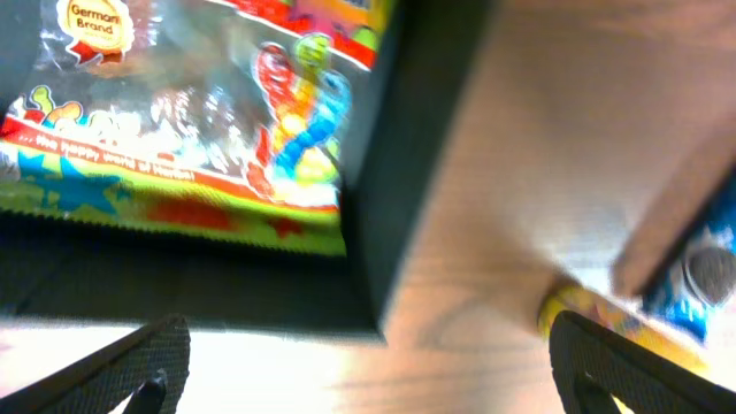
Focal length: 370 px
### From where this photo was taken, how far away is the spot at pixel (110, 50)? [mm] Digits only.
153

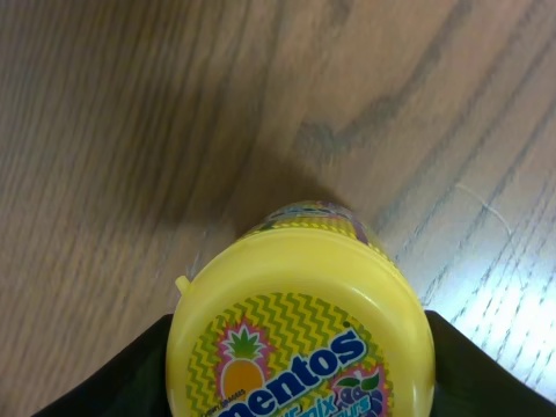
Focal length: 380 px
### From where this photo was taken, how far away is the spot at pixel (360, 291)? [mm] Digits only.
72

